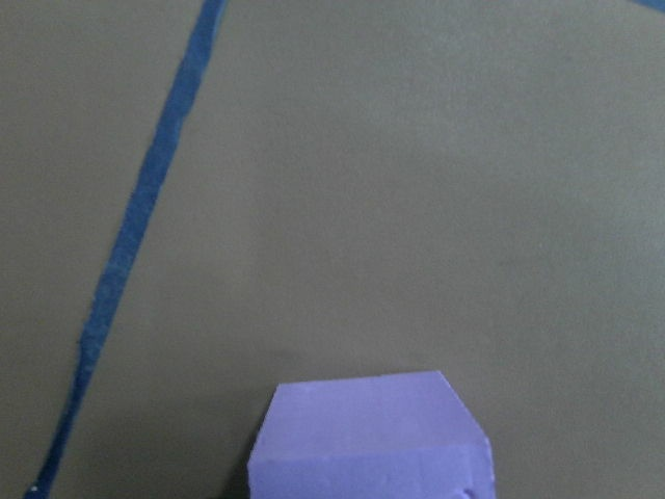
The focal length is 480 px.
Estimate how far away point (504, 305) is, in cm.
17.7
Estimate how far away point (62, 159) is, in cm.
17.6
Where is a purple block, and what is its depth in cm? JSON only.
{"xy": [396, 436], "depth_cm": 11.4}
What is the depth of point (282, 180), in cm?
17.6
